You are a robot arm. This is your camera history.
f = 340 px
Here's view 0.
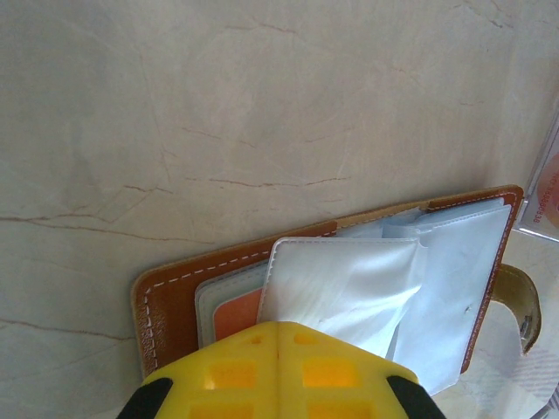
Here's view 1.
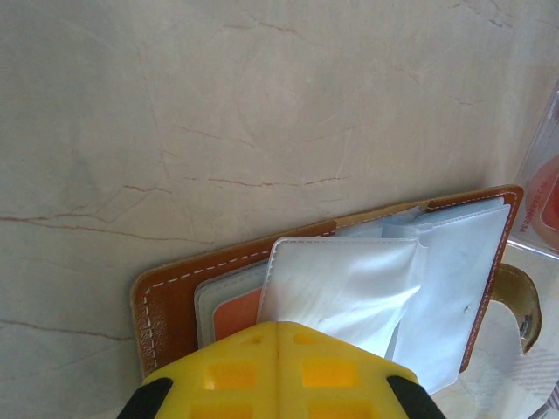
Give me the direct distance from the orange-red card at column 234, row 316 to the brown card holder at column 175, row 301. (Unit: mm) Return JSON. {"estimate_mm": 15}
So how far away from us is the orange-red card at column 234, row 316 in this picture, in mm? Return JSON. {"estimate_mm": 82}
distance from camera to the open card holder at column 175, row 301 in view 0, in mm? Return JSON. {"estimate_mm": 75}
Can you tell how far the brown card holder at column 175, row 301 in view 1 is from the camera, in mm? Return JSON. {"estimate_mm": 75}
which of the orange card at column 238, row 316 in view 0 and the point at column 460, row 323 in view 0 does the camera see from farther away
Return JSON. {"estimate": "point at column 460, row 323 in view 0"}
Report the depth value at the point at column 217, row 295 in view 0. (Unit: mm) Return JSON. {"estimate_mm": 79}
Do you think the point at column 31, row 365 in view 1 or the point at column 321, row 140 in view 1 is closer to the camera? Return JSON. {"estimate": "point at column 31, row 365 in view 1"}
